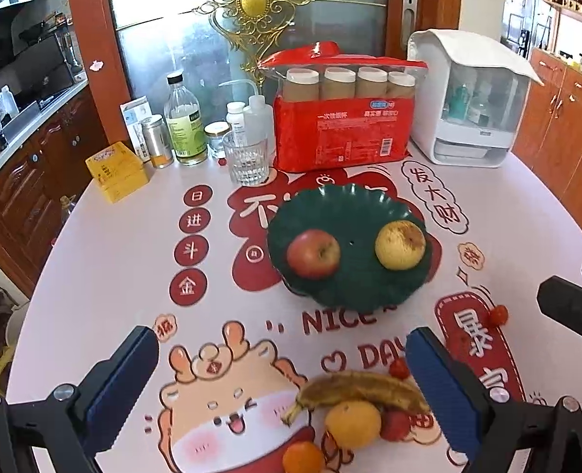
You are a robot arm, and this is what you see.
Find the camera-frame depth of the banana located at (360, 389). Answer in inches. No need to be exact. That's 10 in.
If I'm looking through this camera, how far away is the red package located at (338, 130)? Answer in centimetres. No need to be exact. It's 51 cm away.
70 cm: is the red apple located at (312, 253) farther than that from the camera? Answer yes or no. No.
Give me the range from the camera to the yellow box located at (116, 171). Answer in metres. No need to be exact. Roughly 0.53 m from the viewpoint.
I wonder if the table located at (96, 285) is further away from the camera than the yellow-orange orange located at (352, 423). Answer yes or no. Yes.
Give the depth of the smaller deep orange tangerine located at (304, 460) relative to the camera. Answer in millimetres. 218 mm from the camera.
